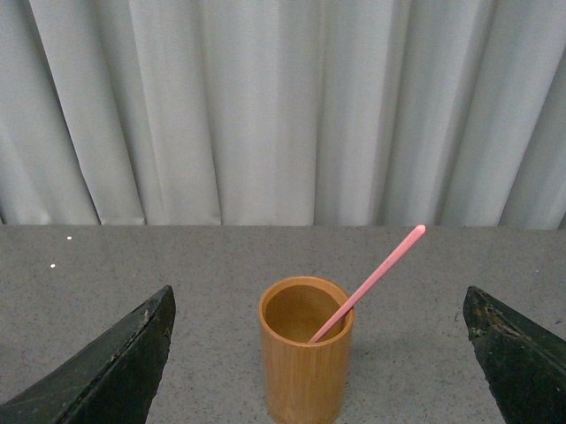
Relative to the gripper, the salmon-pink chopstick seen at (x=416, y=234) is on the right.
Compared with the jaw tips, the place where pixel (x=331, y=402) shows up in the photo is lower.
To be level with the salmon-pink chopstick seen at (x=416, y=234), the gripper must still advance 104 mm.
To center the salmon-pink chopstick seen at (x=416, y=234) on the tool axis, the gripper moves 72 mm to the right and 47 mm down.
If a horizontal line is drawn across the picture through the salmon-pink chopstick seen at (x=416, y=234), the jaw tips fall below it.
